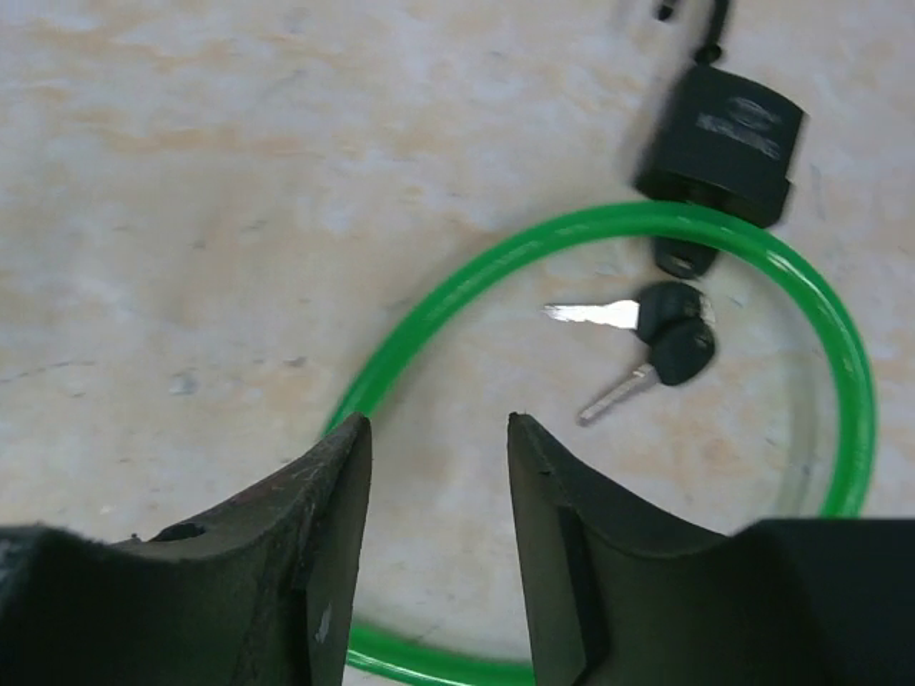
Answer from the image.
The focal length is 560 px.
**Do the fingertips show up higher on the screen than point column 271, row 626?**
Yes

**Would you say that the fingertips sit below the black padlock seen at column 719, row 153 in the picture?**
Yes

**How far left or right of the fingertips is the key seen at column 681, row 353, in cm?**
right by 9.3

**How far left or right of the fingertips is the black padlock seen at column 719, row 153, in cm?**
right by 10.2

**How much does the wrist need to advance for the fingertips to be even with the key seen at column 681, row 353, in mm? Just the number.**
60

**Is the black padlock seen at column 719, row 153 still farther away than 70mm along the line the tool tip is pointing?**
Yes

